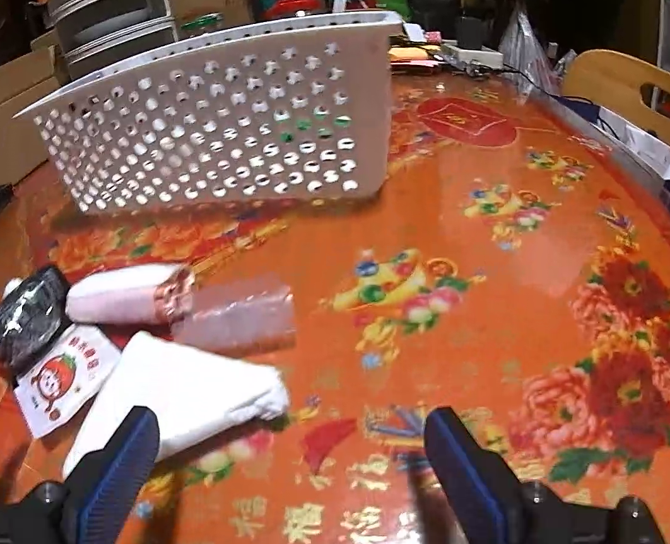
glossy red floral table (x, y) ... (x=516, y=264)
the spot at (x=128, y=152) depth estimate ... 23.7 cm
